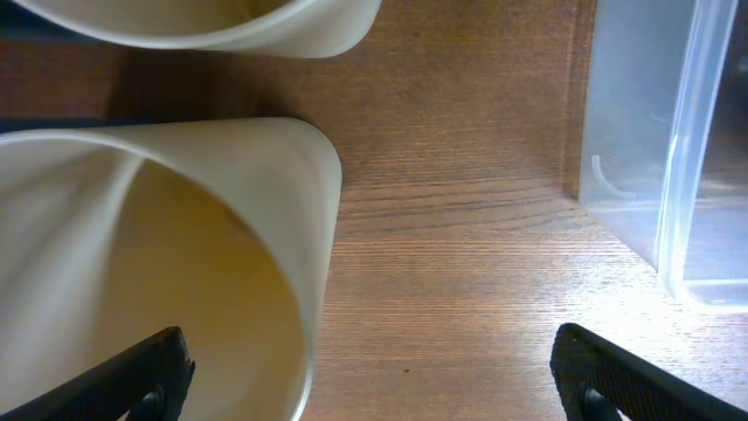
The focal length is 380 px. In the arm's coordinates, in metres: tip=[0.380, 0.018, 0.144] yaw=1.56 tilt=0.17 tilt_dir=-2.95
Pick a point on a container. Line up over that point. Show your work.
Container: pixel (663, 179)
Spot straight below the gripper: (381, 196)
Error right in the image ≈ 0.108 m
Error up in the image ≈ 0.032 m
Image right, in the arm's axes = (cos(yaw), sin(yaw)) = (cos(1.56), sin(1.56)) = (0.011, 1.000)
Image up, in the arm's axes = (-sin(yaw), cos(yaw)) = (-1.000, 0.011)
Move = error right · image right + error up · image up = 0.108 · (0.011, 1.000) + 0.032 · (-1.000, 0.011) = (-0.031, 0.108) m
Goal = tip + move = (0.380, 0.018) + (-0.031, 0.108) = (0.349, 0.126) m
Length of the move = √((-0.031)² + 0.108²) = 0.112 m
Lined up already (within 0.02 m)? 0.112 ≥ 0.02, so no
